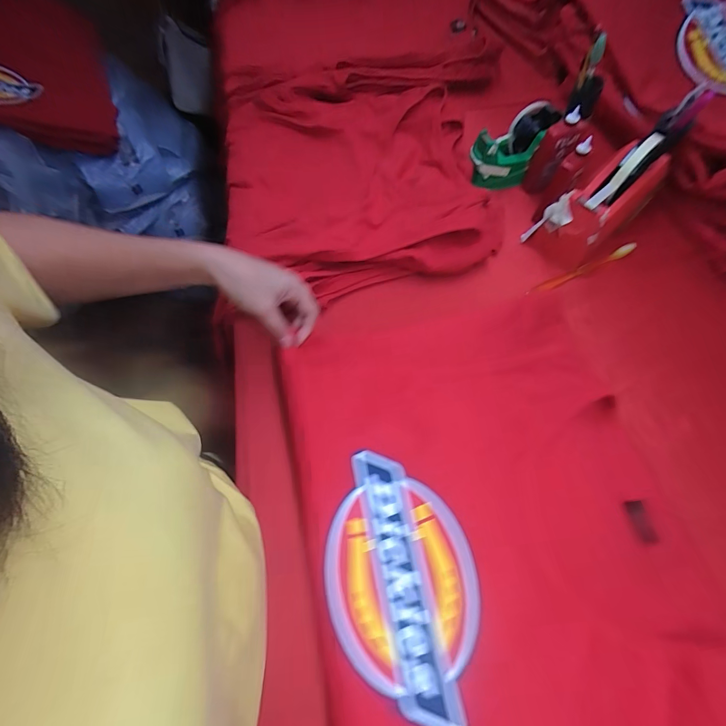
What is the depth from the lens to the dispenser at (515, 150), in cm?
56.7
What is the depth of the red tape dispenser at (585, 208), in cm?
48.9
